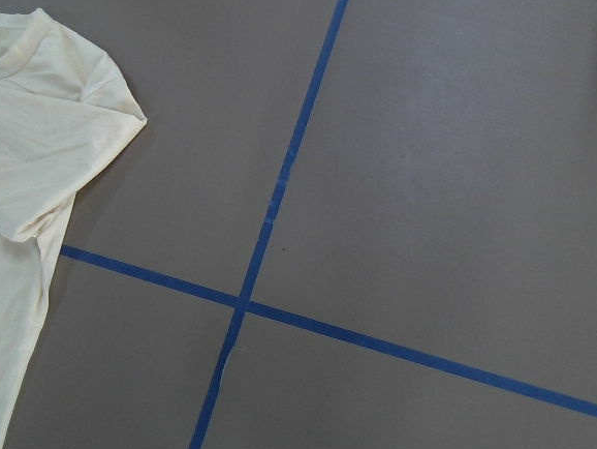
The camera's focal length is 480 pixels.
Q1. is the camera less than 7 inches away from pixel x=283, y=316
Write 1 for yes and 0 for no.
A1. 0

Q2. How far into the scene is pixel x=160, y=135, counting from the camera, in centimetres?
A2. 46.5

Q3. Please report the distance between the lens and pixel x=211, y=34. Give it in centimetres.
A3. 48.4

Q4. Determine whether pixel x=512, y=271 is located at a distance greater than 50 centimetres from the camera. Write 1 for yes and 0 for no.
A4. 0

